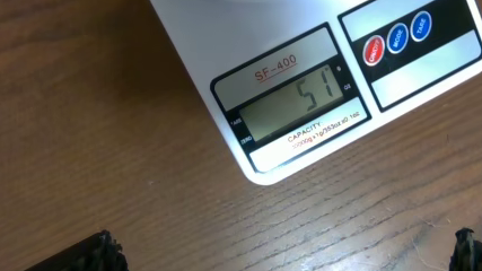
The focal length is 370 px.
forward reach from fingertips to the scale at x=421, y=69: 4.6 in
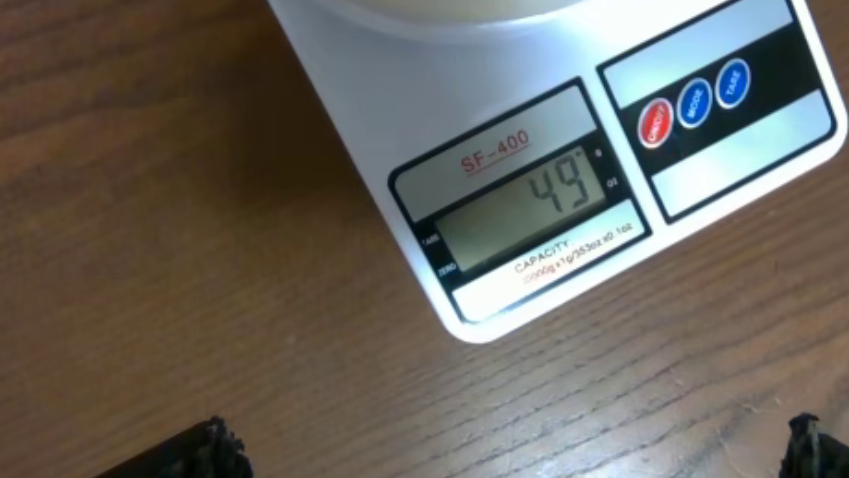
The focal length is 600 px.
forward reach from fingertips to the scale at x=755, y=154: 4.7 in
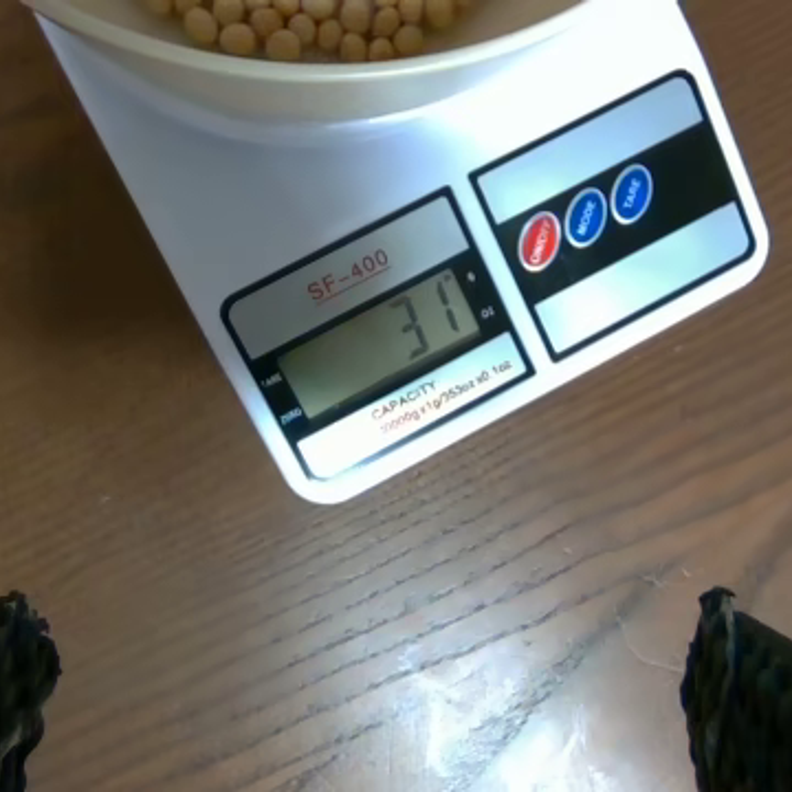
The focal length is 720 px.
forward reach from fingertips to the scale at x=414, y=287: 4.4 in
